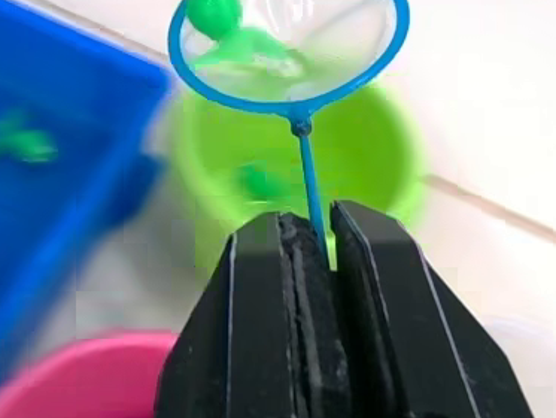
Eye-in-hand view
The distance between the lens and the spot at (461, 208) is 34.1cm.
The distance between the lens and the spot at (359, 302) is 6.9cm.
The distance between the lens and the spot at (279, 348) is 6.2cm.
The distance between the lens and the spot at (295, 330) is 6.6cm.
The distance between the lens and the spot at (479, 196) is 34.7cm.
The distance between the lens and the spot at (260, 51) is 18.0cm.
